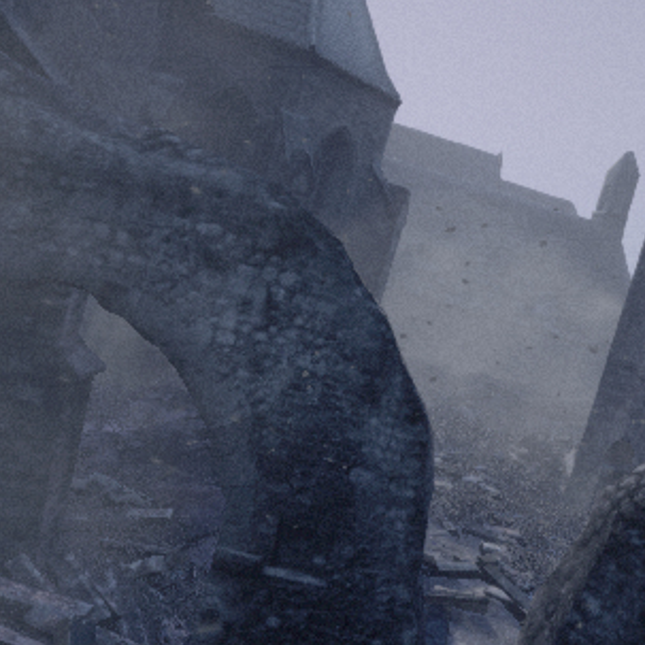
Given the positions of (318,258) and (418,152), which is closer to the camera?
(318,258)

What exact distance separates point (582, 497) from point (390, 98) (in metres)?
9.94

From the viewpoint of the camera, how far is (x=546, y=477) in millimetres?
14012

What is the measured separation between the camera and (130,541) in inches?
285

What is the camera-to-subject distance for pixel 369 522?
4583 millimetres

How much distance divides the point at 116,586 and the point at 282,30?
11591mm

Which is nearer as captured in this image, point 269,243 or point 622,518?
point 622,518

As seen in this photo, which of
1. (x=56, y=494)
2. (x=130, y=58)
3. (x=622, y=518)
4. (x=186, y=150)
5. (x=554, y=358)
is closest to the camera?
(x=622, y=518)

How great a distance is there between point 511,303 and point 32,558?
26371 mm

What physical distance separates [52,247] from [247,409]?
1.61 meters

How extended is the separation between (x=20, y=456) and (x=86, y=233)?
2.69 m

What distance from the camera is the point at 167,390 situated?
40.3 ft

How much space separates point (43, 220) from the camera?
466cm

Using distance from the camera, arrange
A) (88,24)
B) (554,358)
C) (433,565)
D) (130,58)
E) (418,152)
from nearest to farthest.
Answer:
(433,565) < (88,24) < (130,58) < (554,358) < (418,152)

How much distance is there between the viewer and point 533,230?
3371 cm

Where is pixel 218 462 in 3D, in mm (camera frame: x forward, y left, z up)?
(4652, 663, -942)

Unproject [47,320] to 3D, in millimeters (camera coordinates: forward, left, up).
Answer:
(6215, 2291, 7)

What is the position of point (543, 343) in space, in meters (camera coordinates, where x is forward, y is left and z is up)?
(29.61, -10.08, -0.97)

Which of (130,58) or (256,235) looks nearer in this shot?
(256,235)

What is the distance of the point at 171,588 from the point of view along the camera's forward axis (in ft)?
22.7

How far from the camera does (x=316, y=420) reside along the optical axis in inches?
180

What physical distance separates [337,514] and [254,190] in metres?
2.23

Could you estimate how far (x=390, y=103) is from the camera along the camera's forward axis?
53.1ft
